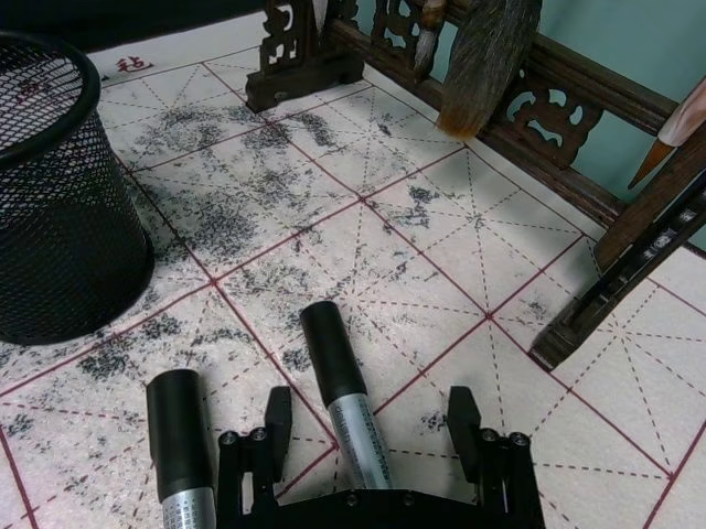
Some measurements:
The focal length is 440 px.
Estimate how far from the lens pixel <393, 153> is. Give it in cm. Roughly 30.2 cm from the viewpoint.
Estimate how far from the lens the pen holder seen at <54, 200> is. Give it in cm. Roughly 15.0 cm from the viewpoint.
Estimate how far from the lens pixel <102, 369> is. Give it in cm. Roughly 18.8 cm from the viewpoint.
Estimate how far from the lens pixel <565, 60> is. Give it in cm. Roughly 18.5 cm from the viewpoint.
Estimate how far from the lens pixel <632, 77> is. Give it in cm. Roughly 26.8 cm from the viewpoint.
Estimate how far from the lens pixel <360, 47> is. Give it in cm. Roughly 27.5 cm from the viewpoint.
